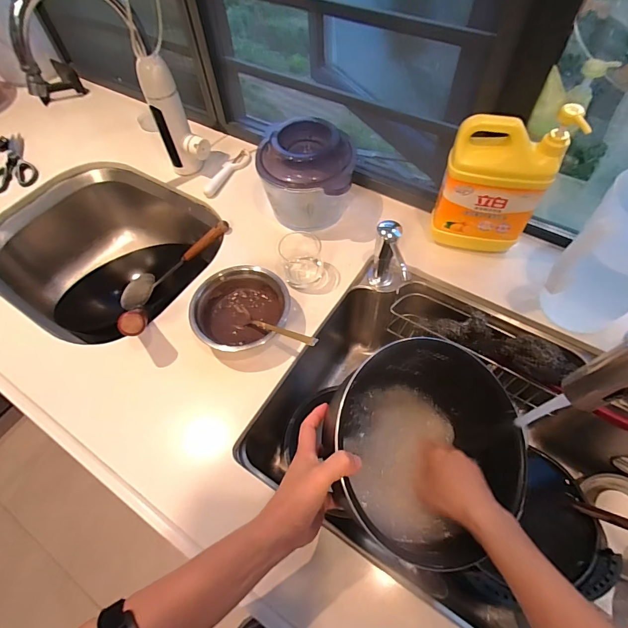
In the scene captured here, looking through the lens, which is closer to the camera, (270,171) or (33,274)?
(270,171)

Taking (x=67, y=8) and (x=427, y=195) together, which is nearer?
(x=427, y=195)

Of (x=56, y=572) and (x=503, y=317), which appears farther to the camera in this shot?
(x=56, y=572)

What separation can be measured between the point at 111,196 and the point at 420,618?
0.99 metres

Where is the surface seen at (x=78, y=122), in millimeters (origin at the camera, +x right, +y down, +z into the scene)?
(-643, -522, 1039)

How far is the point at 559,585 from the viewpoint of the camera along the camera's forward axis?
1.037ft

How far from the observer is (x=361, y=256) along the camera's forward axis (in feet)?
2.25

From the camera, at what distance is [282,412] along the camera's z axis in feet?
2.21

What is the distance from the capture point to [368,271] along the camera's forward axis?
685 mm

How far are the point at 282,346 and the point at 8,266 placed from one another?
64.0cm

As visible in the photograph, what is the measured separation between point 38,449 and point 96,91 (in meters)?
1.28

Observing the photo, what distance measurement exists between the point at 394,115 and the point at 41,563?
5.511 ft

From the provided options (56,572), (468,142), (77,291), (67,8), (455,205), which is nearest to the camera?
(468,142)

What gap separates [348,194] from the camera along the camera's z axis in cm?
77.0

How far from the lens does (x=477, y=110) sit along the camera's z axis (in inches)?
21.42

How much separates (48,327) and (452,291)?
0.68 m

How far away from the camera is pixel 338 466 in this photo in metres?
0.35

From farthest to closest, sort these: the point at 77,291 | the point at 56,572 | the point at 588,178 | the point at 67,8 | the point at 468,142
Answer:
the point at 56,572 > the point at 67,8 > the point at 77,291 > the point at 588,178 > the point at 468,142

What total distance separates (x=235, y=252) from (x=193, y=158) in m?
0.25

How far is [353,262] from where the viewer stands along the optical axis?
26.72 inches

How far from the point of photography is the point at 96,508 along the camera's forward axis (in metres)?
1.40

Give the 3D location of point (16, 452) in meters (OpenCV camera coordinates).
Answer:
(-1.123, 0.522, 1.433)

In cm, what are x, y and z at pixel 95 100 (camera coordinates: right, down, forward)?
(-60.5, -59.3, 105.3)
